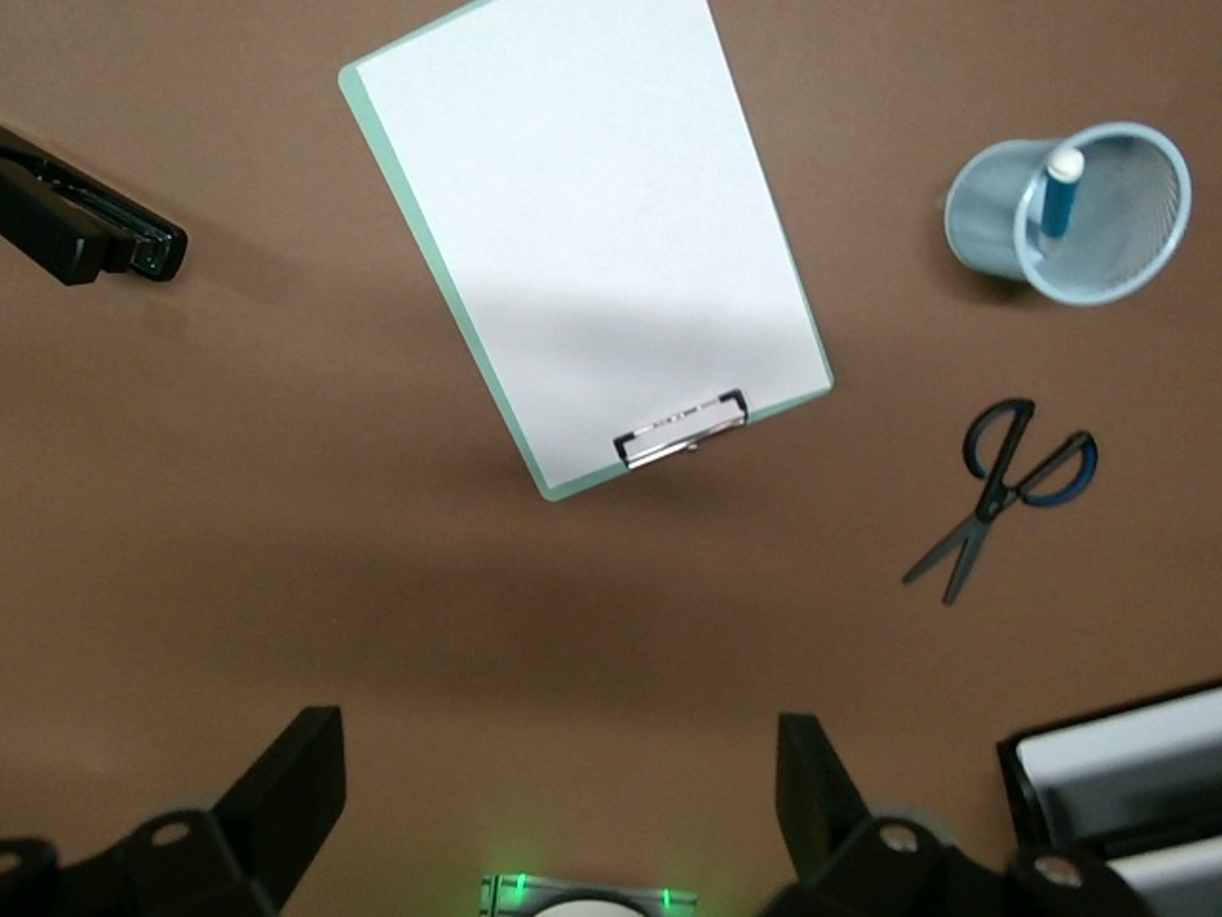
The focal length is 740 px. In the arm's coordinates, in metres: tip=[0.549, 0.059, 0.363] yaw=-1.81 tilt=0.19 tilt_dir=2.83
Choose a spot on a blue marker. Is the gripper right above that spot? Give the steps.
Blue marker: pixel (1066, 163)
Spot straight below the gripper: (600, 389)
Offset right in the picture: about 0.233 m
Offset up in the picture: about 0.134 m
Picture right, in the arm's axes = (cos(yaw), sin(yaw)) = (cos(-1.81), sin(-1.81)) = (-0.237, -0.972)
Picture up, in the arm's axes = (-sin(yaw), cos(yaw)) = (0.972, -0.237)
Move = offset right * picture right + offset up * picture up = 0.233 * (-0.237, -0.972) + 0.134 * (0.972, -0.237) = (0.075, -0.258) m
Goal = tip + move = (0.549, 0.059) + (0.075, -0.258) = (0.624, -0.199) m
Length of the move = sqrt(0.075^2 + (-0.258)^2) = 0.269 m
Lined up (within 0.02 m)? 0.269 >= 0.02, so no
